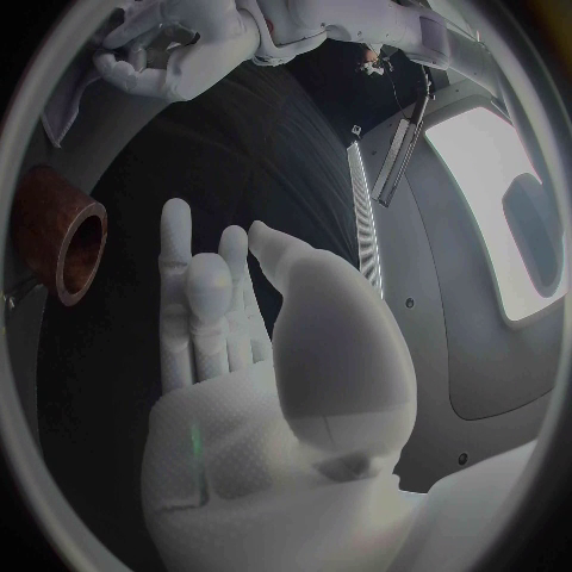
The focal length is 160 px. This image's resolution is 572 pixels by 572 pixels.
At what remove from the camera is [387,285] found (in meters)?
1.342

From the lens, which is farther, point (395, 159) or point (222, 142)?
point (222, 142)

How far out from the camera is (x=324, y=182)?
54.81 inches

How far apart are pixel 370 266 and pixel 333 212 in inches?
23.75

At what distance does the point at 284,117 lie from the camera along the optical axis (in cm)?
115.7

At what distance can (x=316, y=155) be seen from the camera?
141.1 cm

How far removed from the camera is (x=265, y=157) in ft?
2.958

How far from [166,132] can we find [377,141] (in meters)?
2.710

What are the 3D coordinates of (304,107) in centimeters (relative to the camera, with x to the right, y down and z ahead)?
(29.4, -178.8, 153.4)

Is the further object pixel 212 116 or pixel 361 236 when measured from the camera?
pixel 361 236

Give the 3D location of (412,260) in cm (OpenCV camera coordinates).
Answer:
(120.6, -18.5, 117.6)

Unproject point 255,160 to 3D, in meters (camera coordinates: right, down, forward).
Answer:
(-0.151, -0.598, 0.843)

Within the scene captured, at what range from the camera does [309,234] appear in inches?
41.75

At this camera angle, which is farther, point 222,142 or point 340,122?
point 340,122

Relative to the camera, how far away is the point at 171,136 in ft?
1.686

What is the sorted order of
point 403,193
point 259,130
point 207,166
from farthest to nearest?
1. point 403,193
2. point 259,130
3. point 207,166

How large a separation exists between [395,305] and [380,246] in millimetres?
561

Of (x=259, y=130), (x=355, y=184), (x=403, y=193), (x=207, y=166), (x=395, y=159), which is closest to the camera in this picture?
(x=395, y=159)

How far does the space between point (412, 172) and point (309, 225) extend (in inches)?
59.34

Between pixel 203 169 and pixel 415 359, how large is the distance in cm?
170.2

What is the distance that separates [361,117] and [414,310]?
250.8 cm

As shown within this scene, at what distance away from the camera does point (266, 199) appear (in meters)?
0.852

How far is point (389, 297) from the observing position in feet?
4.268
